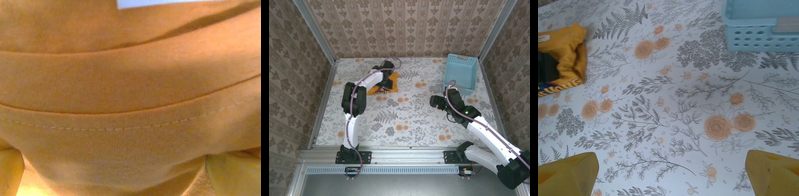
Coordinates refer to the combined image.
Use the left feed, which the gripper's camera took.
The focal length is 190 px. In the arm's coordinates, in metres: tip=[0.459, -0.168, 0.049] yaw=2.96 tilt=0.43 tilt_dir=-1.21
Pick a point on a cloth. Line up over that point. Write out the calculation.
Cloth: pixel (108, 80)
Going straight down, the gripper lands at: (113, 156)
Offset right in the image ≈ 0.005 m, ignoring height (the point only appears left of the landing spot because of the viewpoint)
Offset up in the image ≈ 0.040 m
Image right, in the arm's axes = (cos(yaw), sin(yaw)) = (cos(2.96), sin(2.96)) = (-0.984, 0.181)
Image up, in the arm's axes = (-sin(yaw), cos(yaw)) = (-0.181, -0.984)
Move = offset right × image right + offset up × image up = 0.005 × (-0.984, 0.181) + 0.040 × (-0.181, -0.984) = (-0.012, -0.038) m
Goal = tip + move = (0.459, -0.168) + (-0.012, -0.038) = (0.447, -0.206) m
Length of the move = √((-0.012)² + (-0.038)²) = 0.040 m
Already lined up (within 0.02 m)? 0.040 ≥ 0.02, so no
